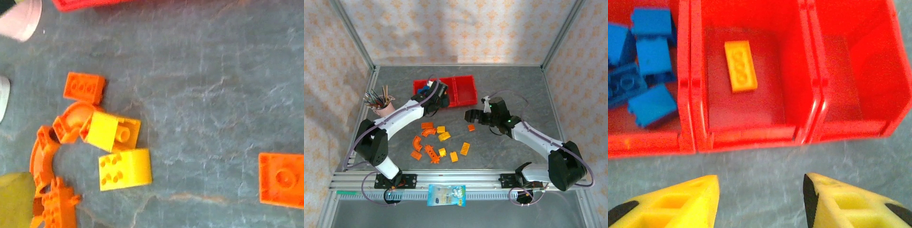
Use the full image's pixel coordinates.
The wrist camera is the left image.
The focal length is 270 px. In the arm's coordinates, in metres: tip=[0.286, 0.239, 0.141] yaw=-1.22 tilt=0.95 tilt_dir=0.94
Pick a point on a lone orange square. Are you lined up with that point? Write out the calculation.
Lone orange square: at (285, 179)
Going straight down, the gripper lands at: (278, 175)
Error right in the image ≈ 0.003 m
Error up in the image ≈ -0.002 m
Image right, in the arm's axes = (cos(yaw), sin(yaw)) = (cos(-1.22), sin(-1.22)) = (0.344, -0.939)
Image up, in the arm's axes = (-sin(yaw), cos(yaw)) = (0.939, 0.344)
Move = error right × image right + error up × image up = 0.003 × (0.344, -0.939) + (-0.002) × (0.939, 0.344) = (-0.001, -0.004) m
New position = tip + move = (0.286, 0.239) + (-0.001, -0.004) = (0.285, 0.235) m
Distance to move = √((-0.001)² + (-0.004)²) = 0.004 m
Lined up (within 0.02 m)? 0.004 < 0.02, so yes
